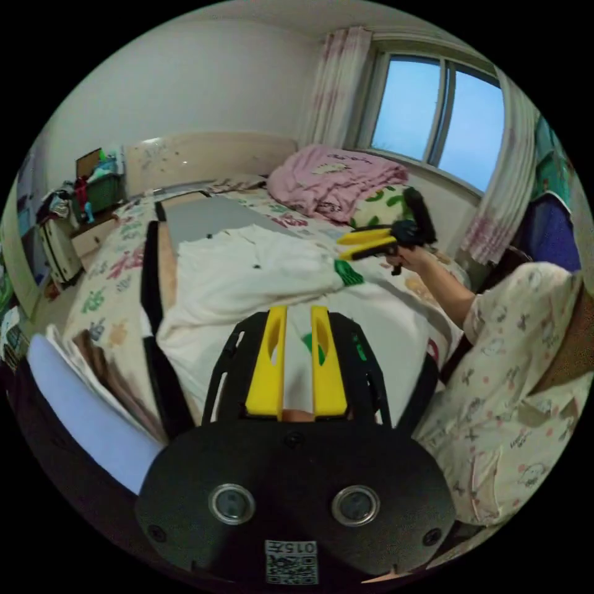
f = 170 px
Query: Check: the surface at x=340, y=289 nearer than 36 inches to camera?
[A] No [B] Yes
Result: B
Query: Check: the surface at x=306, y=211 nearer than 100 inches to camera?
[A] Yes [B] No
Result: A
Query: Check: the surface at x=208, y=252 nearer than 36 inches to camera?
[A] Yes [B] No
Result: A
Query: Check: the surface at x=163, y=272 nearer than 10 inches to camera?
[A] Yes [B] No
Result: B
Query: Check: the surface at x=321, y=203 nearer than 20 inches to camera?
[A] No [B] Yes
Result: A
Query: Check: the surface at x=173, y=336 nearer than 7.8 inches to camera?
[A] No [B] Yes
Result: A
Query: For this image, determine the depth of the surface at x=226, y=211.
[A] 25.8 inches [B] 39.3 inches [C] 11.1 inches [D] 16.9 inches
Result: B
